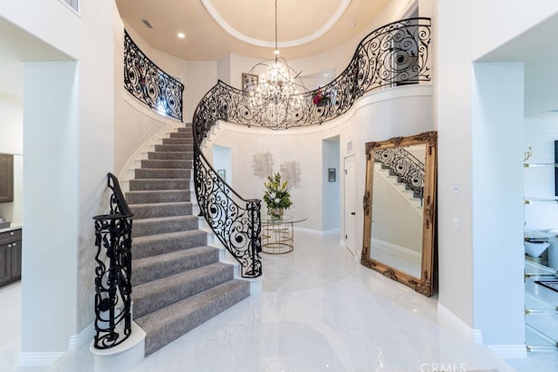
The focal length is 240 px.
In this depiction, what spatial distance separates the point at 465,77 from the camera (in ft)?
8.30

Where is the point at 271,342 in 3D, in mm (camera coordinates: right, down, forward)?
(-78, 1621, 2485)

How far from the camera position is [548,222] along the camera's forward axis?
5063 millimetres

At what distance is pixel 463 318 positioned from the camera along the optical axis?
2.58 m

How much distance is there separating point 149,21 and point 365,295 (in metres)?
8.09

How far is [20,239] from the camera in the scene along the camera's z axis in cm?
432

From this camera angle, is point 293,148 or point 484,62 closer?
point 484,62

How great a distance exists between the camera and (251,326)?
2.76 m

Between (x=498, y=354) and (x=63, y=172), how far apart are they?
472cm

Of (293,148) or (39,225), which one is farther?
(293,148)

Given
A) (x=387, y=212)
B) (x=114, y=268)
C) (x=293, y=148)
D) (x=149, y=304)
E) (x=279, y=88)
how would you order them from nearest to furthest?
(x=114, y=268) → (x=149, y=304) → (x=387, y=212) → (x=279, y=88) → (x=293, y=148)

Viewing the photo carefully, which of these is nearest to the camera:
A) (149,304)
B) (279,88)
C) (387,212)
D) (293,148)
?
(149,304)

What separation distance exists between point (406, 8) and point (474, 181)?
444cm

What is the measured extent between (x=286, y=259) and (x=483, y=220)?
351 cm

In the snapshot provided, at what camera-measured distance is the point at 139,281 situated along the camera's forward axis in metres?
2.81

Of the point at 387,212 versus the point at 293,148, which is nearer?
the point at 387,212

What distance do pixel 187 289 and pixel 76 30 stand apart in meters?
2.96

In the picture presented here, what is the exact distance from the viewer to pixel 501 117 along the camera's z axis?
2445 millimetres

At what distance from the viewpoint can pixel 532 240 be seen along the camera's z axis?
13.6ft

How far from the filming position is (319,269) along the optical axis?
14.8ft

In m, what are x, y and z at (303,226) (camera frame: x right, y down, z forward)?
(0.80, 1.33, 7.84)

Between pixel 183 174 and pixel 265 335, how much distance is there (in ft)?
11.4

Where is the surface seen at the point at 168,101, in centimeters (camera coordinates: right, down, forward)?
(-298, -228, 639)
